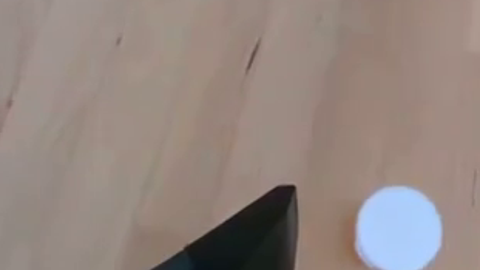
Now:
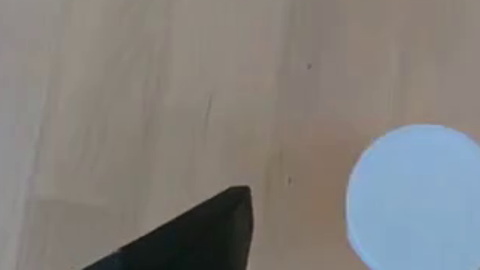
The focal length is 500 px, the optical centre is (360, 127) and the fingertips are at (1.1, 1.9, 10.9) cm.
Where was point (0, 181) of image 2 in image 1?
[113, 212]
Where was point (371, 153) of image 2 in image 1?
[366, 205]
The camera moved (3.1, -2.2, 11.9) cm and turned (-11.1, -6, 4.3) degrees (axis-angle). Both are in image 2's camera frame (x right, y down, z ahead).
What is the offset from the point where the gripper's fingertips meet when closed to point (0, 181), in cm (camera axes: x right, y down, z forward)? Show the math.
Match in image 1: (113, 212)
Lens distortion: small
Without the rotation = (113, 212) rotated by (11.1, 6, -4.3) degrees = (182, 128)
Parallax in x = 182 − 0 = 182 px
Pixels from centre = 182 − 360 = -178 px
Depth = (focal length × move right − pixels from centre × move ahead) / parallax = (500 × 3.1 − (-178) × 11.9) / 182 = (1550 − (-2118.2)) / 182 = 3668.2 / 182 = 20.2 cm
Right of the camera ≈ -14.7 cm
Down from the camera ≈ 2.2 cm
Offset = (right, down, depth) − fingertips = (-14.7, 2.2, 20.2) − (1.1, 1.9, 10.9) = (-15.8, 0.3, 9.3) cm
Between the fingers? no
